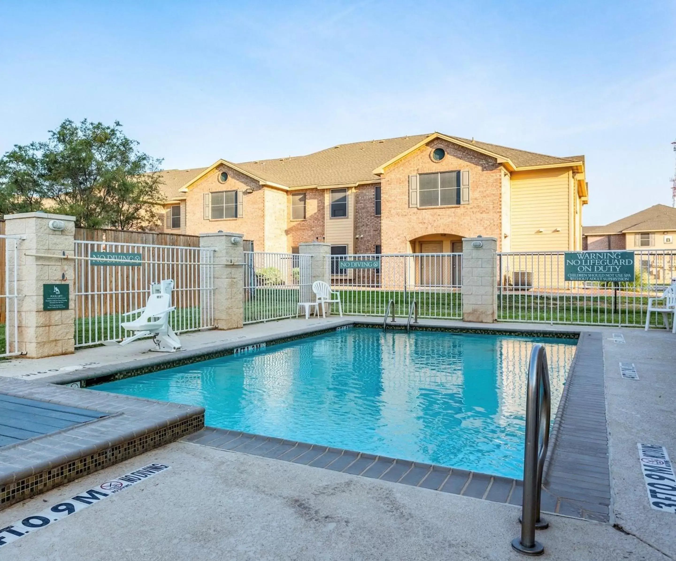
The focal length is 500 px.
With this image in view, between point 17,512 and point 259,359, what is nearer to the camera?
point 17,512

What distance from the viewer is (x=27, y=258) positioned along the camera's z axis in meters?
7.09

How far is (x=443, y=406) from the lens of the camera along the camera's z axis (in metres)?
5.70

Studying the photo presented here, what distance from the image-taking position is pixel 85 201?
61.4 ft

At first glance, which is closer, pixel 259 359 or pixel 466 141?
pixel 259 359

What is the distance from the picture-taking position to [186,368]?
7633mm

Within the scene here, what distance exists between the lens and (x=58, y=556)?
7.23 feet

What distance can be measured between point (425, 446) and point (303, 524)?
218 centimetres

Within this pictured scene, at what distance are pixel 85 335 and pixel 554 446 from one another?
897 cm

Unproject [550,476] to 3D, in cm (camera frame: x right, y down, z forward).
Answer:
(127, 117, 298)

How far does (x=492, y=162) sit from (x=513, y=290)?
10075mm

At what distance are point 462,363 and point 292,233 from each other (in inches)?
762

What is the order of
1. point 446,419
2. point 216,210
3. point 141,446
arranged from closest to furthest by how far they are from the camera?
point 141,446, point 446,419, point 216,210

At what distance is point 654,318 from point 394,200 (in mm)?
11986

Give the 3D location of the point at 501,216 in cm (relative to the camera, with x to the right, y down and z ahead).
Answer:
(659, -259, 2006)

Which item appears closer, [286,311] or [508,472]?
[508,472]

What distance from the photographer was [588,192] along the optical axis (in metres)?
30.0

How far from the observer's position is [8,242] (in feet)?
23.3

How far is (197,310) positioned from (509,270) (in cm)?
1338

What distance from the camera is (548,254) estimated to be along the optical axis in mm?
12047

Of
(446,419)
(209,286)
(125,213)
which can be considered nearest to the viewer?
(446,419)

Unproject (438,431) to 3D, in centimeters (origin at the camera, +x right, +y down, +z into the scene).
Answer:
(97, 147, 483)

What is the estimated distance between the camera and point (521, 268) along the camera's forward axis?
20.2 metres
